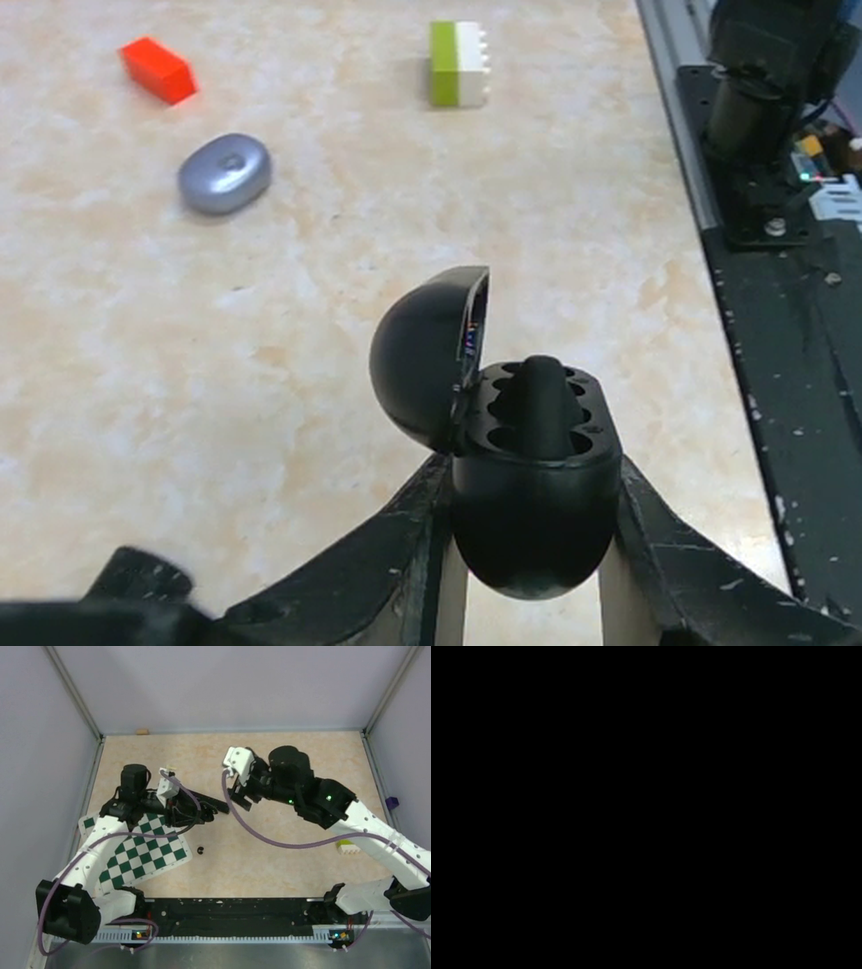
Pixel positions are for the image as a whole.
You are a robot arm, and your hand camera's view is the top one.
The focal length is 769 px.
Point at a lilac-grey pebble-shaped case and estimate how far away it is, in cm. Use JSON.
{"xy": [225, 172], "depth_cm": 49.7}
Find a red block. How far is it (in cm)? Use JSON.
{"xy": [156, 69], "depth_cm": 55.5}
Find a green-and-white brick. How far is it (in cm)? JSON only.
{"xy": [458, 65], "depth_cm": 57.0}
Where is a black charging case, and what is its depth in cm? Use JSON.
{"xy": [529, 536], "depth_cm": 10.0}
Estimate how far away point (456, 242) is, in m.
0.51
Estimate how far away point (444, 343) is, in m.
0.10
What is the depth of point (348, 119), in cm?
57.3
